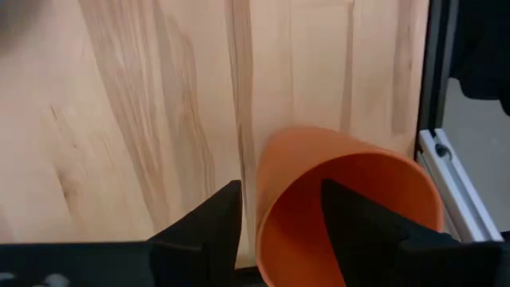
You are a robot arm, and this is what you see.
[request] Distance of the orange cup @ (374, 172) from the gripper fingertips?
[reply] The Euclidean distance from the gripper fingertips to the orange cup @ (374, 172) is 0.06m.
